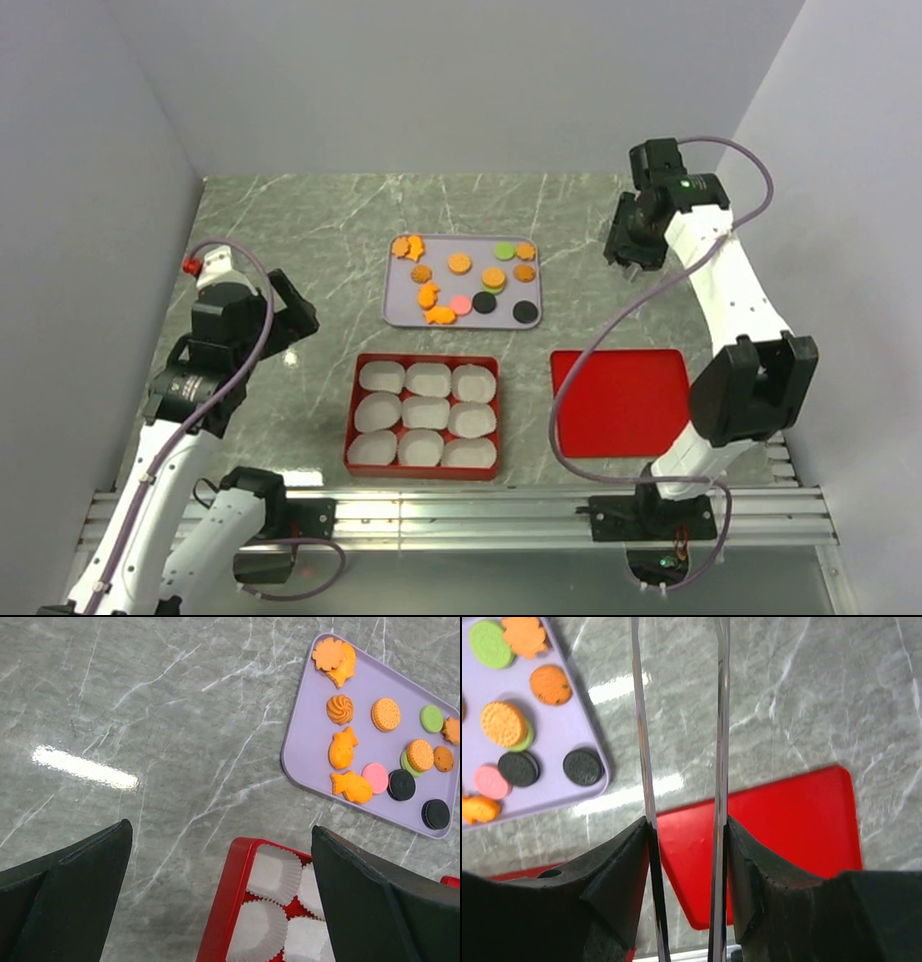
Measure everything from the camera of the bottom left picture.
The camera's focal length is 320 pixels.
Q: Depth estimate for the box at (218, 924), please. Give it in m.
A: 0.315
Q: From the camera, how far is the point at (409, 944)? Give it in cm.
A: 6.6
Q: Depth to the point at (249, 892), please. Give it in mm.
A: 339
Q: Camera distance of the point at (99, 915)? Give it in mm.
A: 114
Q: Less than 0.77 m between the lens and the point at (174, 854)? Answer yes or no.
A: yes
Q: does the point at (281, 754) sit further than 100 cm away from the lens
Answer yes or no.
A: no
